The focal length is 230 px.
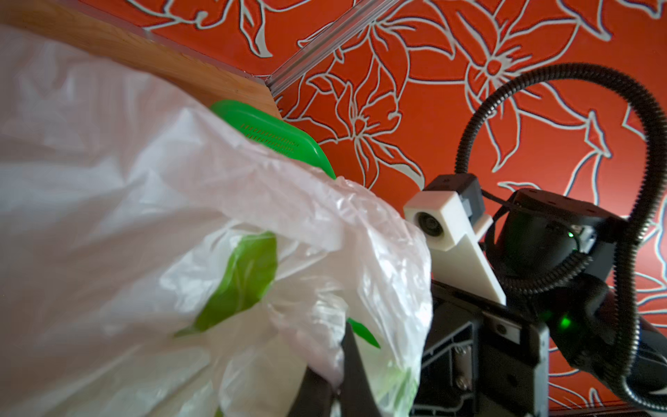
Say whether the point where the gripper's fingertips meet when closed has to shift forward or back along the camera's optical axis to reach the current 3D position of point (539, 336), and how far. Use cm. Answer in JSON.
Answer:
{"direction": "forward", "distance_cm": 3.7}

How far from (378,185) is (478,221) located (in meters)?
0.444

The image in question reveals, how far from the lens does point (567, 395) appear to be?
566mm

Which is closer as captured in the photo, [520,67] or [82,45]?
[82,45]

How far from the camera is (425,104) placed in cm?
52.9

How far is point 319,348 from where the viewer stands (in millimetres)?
74

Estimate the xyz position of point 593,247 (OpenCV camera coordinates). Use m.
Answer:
(0.187, 0.032, 0.170)

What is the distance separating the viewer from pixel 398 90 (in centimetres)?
54.1

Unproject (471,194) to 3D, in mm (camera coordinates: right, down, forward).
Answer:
(85, -5, 148)

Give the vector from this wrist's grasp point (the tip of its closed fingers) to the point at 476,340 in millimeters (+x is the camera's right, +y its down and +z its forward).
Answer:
(88, 32, 52)

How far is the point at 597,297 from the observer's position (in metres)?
0.175

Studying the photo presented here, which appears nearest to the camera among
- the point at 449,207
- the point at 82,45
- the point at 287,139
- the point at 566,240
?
the point at 449,207

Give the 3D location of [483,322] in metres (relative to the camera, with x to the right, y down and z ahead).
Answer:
(0.093, 0.072, 0.149)

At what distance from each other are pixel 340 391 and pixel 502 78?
1.977 feet

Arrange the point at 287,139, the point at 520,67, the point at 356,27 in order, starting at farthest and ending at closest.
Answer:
the point at 356,27
the point at 520,67
the point at 287,139

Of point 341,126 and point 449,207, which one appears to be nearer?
point 449,207

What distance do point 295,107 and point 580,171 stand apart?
644mm

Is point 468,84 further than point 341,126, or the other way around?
point 341,126

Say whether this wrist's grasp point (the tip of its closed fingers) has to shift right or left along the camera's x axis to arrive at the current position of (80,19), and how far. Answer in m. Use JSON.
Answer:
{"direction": "left", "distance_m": 0.271}

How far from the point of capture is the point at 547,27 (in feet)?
1.440

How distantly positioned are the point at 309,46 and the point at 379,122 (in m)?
0.234

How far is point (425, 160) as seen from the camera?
1.807ft

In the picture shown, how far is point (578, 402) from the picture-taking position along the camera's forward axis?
56.1 centimetres

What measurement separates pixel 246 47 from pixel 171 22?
0.141m

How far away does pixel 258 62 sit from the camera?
1.703 feet

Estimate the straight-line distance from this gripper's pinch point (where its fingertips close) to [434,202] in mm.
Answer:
90
